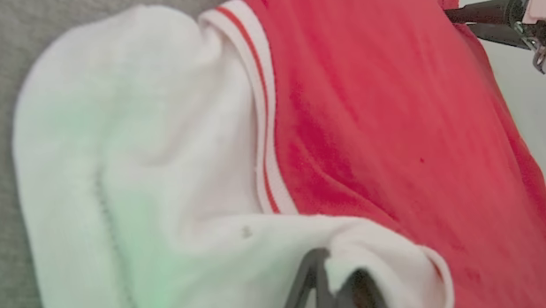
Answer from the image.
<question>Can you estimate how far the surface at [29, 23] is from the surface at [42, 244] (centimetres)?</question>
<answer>5.4 cm</answer>
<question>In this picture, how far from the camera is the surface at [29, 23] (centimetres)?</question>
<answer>11.6 cm</answer>
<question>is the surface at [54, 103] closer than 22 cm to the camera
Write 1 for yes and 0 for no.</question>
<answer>1</answer>
